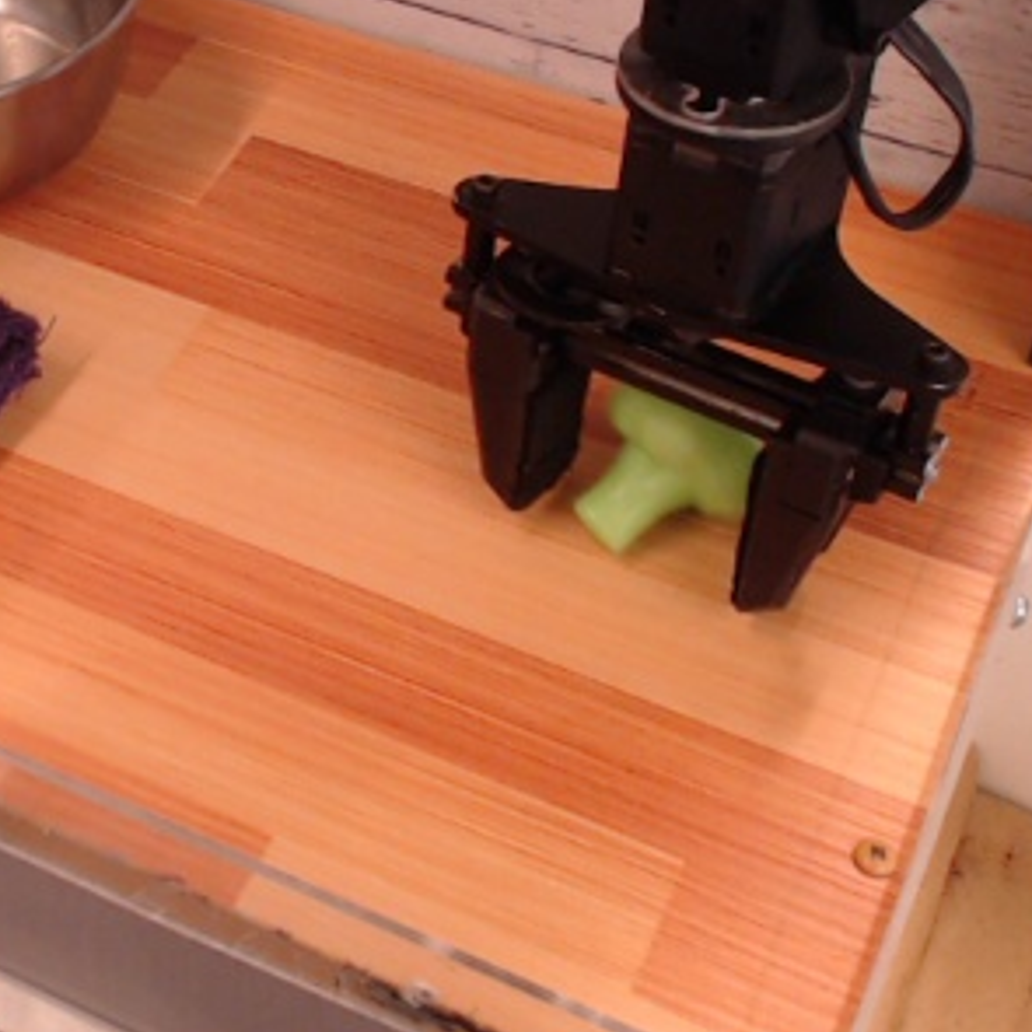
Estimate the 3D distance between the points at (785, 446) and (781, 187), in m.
0.05
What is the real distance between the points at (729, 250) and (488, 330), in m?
0.06
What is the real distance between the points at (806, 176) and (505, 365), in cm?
7.2
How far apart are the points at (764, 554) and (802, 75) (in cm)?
9.8
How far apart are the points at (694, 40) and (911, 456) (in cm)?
8.9
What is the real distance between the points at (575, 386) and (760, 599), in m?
0.06
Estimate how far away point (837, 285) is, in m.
0.40
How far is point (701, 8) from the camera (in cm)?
35.8
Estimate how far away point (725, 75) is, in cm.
36.1
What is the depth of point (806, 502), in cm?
39.4
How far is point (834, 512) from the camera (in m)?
0.40
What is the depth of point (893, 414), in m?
0.41
